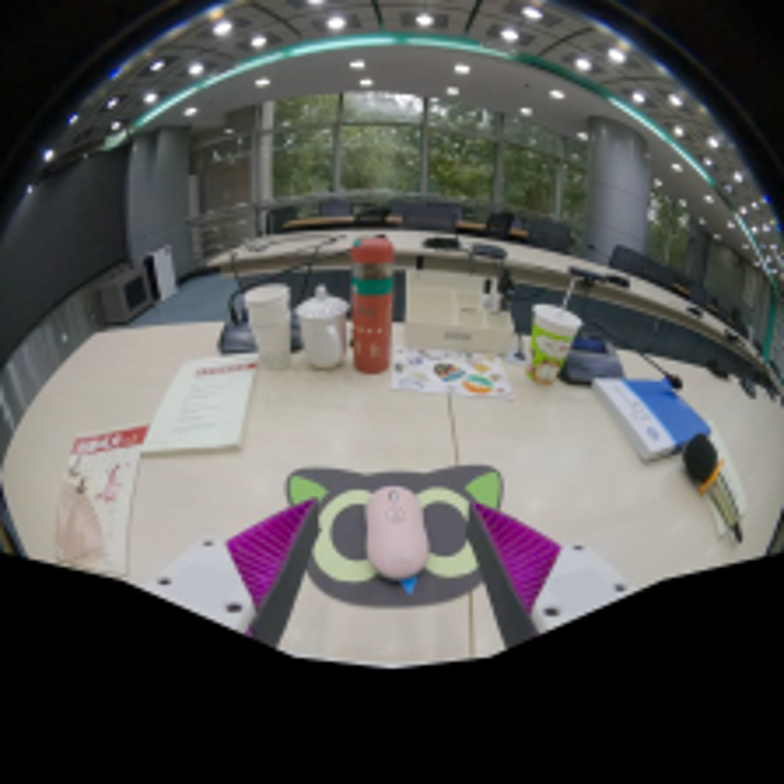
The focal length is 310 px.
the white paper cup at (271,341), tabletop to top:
3.3 inches
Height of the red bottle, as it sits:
8.4 inches
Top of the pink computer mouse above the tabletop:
1.5 inches
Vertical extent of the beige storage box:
4.5 inches
